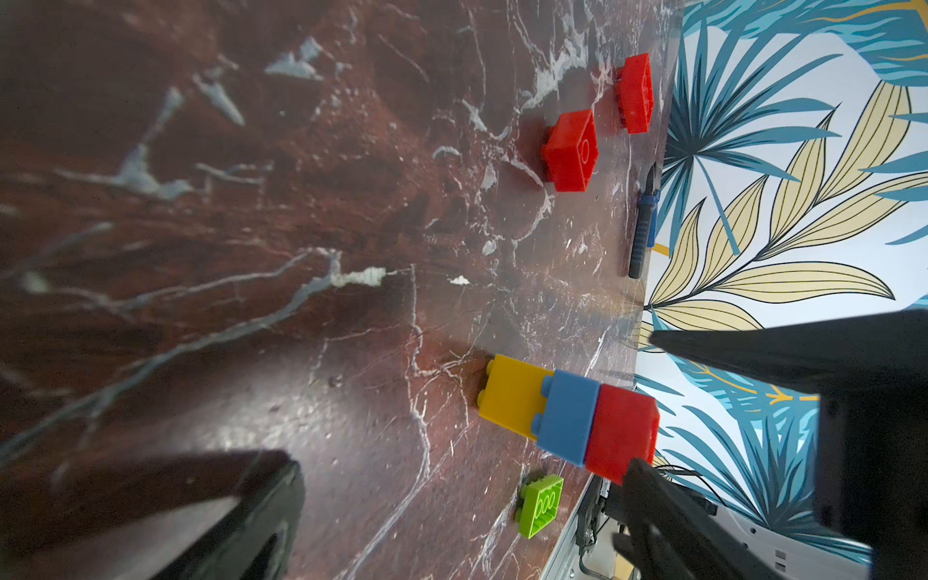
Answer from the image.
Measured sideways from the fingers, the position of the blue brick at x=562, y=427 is 0.040 metres to the right.
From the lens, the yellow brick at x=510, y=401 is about 0.161 metres away.
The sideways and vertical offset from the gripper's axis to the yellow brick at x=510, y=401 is 0.023 metres to the right and 0.032 metres down.
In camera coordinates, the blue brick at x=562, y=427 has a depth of 0.132 metres.
